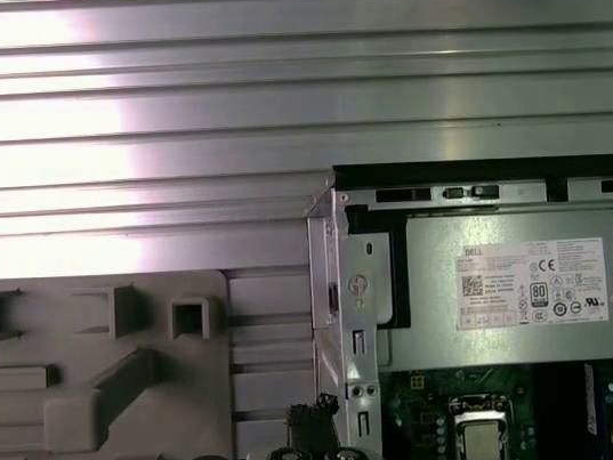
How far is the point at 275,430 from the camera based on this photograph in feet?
1.21

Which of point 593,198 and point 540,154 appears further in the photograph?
point 540,154

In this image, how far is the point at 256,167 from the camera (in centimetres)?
38.2

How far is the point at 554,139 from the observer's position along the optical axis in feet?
1.33

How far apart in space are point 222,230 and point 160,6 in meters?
0.20

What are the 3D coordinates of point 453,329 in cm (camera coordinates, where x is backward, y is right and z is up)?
(-22.8, 7.3, -5.0)

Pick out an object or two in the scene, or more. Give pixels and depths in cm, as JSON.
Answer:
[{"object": "grey holder tray", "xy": [90, 345], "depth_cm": 35.5}]

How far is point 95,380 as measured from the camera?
26.1 cm

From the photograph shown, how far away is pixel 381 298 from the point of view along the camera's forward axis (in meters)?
0.21

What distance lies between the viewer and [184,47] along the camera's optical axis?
0.39 metres

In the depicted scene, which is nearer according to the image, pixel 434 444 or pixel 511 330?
pixel 511 330

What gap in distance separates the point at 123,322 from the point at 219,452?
13.3 cm

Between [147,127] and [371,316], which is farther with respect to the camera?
[147,127]

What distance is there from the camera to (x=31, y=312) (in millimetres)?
354

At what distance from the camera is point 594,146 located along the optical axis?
1.337 feet

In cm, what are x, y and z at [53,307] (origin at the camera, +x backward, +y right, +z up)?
(-35.5, -20.7, -6.3)

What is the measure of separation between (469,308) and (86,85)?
0.35 metres

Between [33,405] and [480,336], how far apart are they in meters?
0.34
